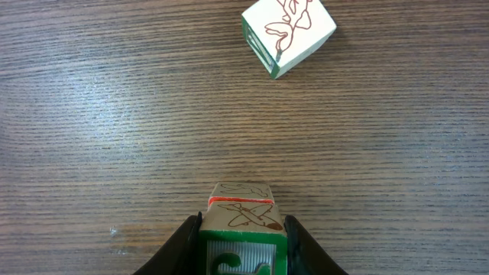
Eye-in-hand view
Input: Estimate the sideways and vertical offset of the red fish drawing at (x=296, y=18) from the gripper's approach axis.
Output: 23 millimetres to the right, then 73 millimetres up
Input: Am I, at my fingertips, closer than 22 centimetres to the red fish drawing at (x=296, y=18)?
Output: yes
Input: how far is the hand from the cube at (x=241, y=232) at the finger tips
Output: 16 millimetres
